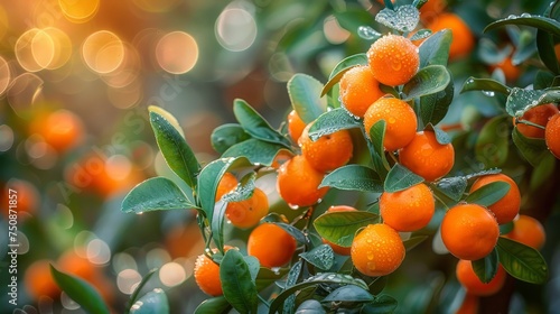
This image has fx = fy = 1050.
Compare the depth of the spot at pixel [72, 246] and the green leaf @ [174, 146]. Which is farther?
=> The spot at pixel [72, 246]
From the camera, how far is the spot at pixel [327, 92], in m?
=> Around 0.747m
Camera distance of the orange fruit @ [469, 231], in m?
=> Around 0.657m
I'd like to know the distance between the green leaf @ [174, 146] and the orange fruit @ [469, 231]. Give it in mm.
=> Around 208mm
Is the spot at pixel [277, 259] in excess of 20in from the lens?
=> Yes
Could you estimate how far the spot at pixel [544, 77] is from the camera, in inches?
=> Around 29.0in
